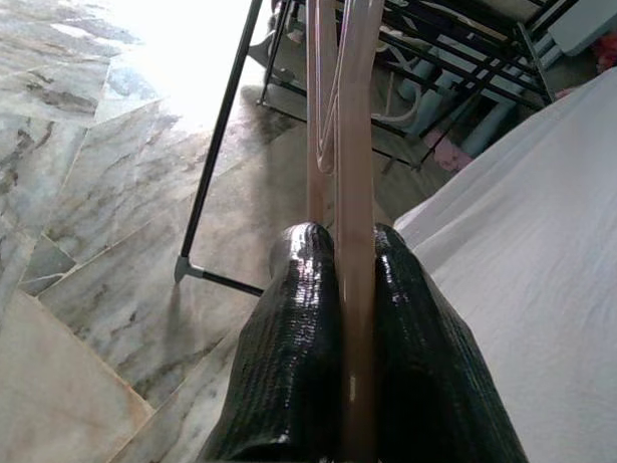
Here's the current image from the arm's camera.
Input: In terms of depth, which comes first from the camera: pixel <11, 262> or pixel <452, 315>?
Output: pixel <452, 315>
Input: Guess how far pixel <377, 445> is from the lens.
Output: 6 cm
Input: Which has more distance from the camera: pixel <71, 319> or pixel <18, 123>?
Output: pixel <18, 123>
